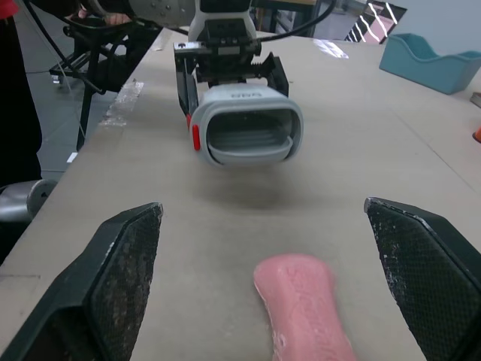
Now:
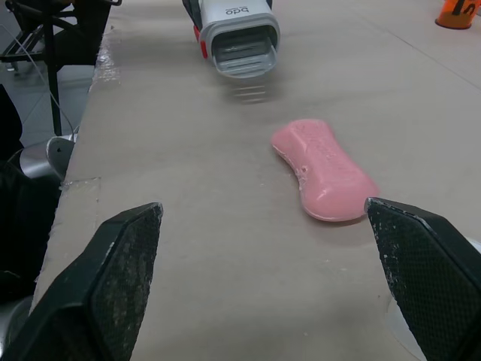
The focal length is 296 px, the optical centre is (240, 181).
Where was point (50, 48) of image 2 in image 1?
[91, 73]
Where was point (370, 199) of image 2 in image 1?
on the gripper
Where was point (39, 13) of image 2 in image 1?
[89, 41]
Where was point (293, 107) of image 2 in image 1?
[295, 221]
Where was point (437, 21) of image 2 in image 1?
[474, 135]
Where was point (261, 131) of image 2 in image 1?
[248, 250]
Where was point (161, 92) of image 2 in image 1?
[155, 169]
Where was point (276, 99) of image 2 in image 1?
[279, 205]
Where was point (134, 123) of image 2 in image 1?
[109, 204]
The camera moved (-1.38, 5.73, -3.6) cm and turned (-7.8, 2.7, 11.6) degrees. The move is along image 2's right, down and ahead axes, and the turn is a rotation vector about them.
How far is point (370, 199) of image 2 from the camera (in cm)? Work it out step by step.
Match in image 1: it moves with the camera, so can't triangulate
Depth ~ 9.9 cm
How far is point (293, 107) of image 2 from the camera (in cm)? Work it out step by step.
Match in image 1: (295, 221)
Lens distortion: small
Corrected for the turn = (295, 221) rotated by (7.8, -2.7, -11.6) degrees = (283, 170)
Parallax in y = 170 - 107 = 63 px
Pixels from centre = 170 - 181 = -11 px
Depth = (focal length * move down - pixels from centre * move ahead) / parallax = (296 * 5.73 - (-11) * (-3.6)) / 63 = (1696.08 - 39.6) / 63 = 1656.48 / 63 = 26.3 cm
